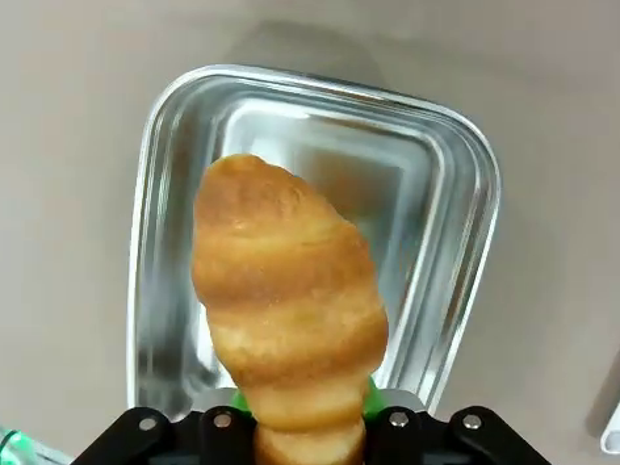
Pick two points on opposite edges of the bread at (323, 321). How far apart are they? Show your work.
Real span ≈ 3.8 cm
Opposite edges: (218, 354), (381, 304)
Span in the image = sqrt((381 - 218)^2 + (354 - 304)^2) = 170 px
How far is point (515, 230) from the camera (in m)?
0.212
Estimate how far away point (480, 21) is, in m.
0.189
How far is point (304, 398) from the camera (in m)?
0.094
